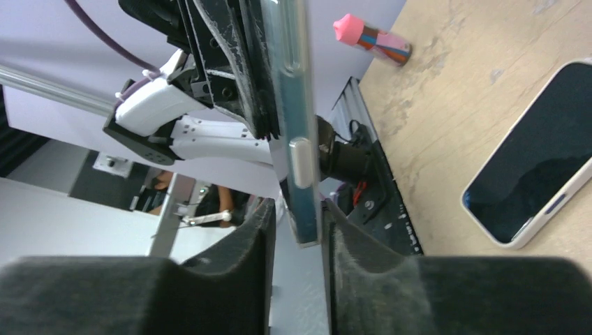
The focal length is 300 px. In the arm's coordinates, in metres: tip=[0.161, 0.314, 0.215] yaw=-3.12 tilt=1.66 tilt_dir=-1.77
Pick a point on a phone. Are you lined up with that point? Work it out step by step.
Phone: pixel (297, 132)
Spot straight below the gripper: (584, 291)
Error right in the image ≈ 0.051 m (as if seen from straight overhead; perspective puts the point's pixel left of the landing spot)
Error up in the image ≈ -0.028 m (as if seen from straight overhead; perspective puts the point's pixel above the landing spot)
Image right, in the arm's axes = (cos(yaw), sin(yaw)) = (cos(-3.12), sin(-3.12)) = (-1.000, -0.022)
Image up, in the arm's axes = (-sin(yaw), cos(yaw)) = (0.022, -1.000)
Move = error right · image right + error up · image up = 0.051 · (-1.000, -0.022) + (-0.028) · (0.022, -1.000) = (-0.052, 0.027) m
Target = tip + move = (0.161, 0.314) + (-0.052, 0.027) = (0.109, 0.341) m
Distance to move = √((-0.052)² + 0.027²) = 0.059 m
Lined up (within 0.02 m)? 0.059 ≥ 0.02, so no
